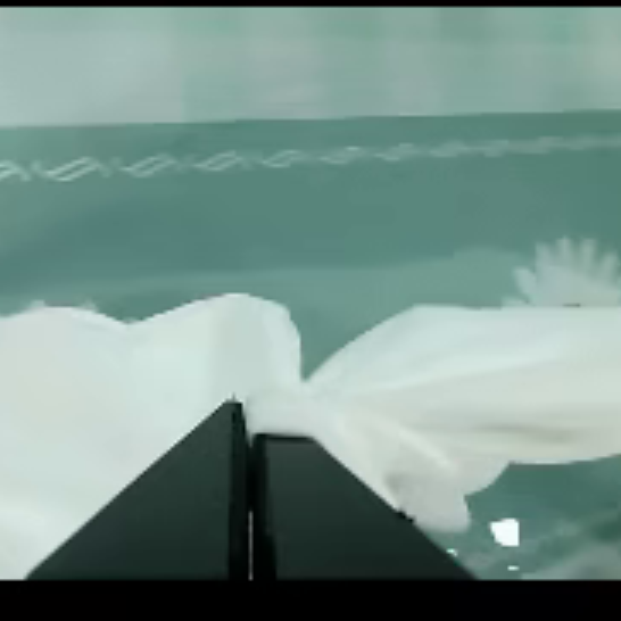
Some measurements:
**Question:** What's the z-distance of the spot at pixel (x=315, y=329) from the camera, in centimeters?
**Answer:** Somewhere near 39.9 cm.

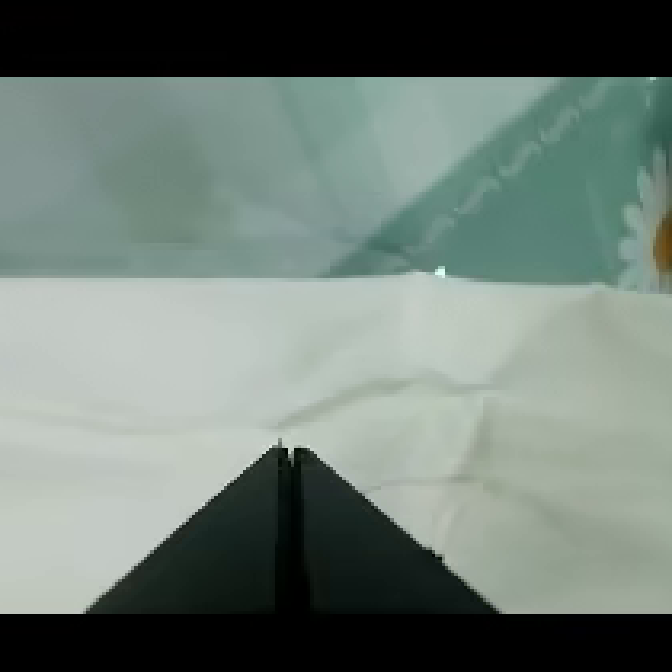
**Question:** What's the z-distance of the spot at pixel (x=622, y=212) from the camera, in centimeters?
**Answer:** Somewhere near 43.3 cm.

